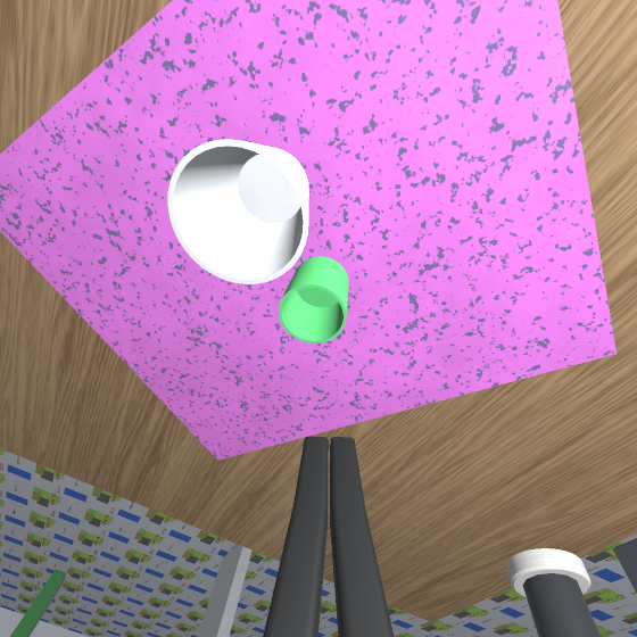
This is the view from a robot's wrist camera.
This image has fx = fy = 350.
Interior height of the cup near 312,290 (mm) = 47
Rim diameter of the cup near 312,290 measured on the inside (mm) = 42
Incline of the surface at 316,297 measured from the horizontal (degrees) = 0
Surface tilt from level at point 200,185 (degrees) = 81
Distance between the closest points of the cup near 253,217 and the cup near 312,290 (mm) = 22
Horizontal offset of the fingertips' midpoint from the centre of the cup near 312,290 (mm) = 23
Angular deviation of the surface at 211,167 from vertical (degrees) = 9
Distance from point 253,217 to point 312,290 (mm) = 71
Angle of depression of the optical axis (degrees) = 58
